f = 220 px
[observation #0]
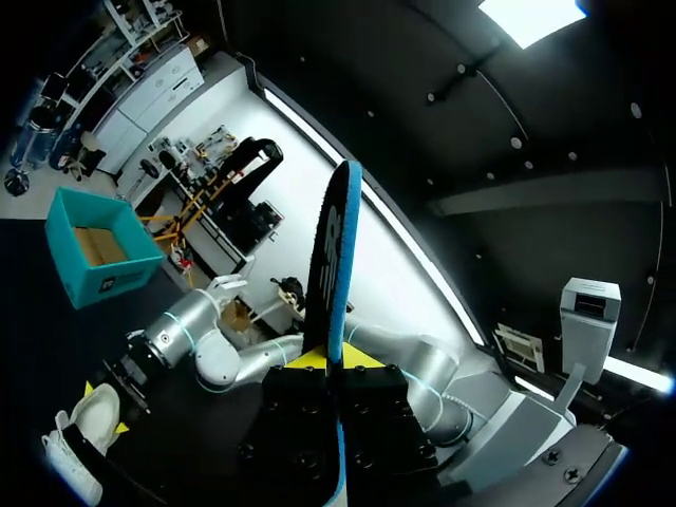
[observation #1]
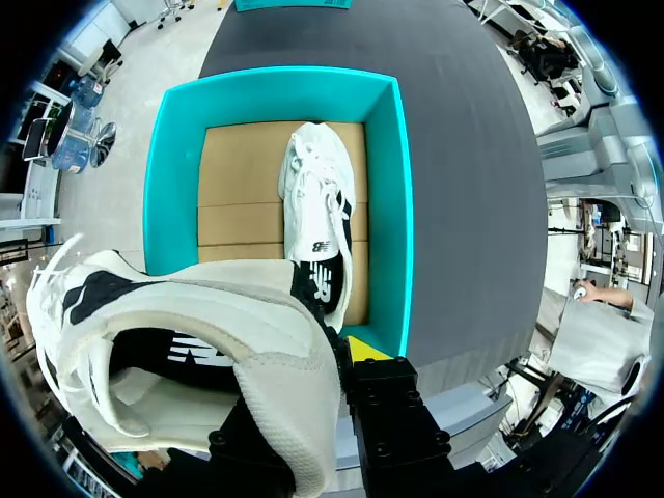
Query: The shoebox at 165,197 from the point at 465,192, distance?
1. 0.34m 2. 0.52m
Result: 2.
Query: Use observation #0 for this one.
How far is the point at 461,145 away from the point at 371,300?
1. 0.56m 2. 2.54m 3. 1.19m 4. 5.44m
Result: 2.
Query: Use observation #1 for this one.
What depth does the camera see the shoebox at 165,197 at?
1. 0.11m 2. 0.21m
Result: 2.
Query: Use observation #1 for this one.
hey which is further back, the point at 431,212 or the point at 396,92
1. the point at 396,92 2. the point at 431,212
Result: 2.
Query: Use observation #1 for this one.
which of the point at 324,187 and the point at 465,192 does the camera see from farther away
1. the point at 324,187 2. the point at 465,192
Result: 2.
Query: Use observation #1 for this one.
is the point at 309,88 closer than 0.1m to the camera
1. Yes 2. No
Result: 2.
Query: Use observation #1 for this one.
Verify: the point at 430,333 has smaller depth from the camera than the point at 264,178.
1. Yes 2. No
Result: 2.
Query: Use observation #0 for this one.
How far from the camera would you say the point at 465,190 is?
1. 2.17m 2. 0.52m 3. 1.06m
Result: 1.
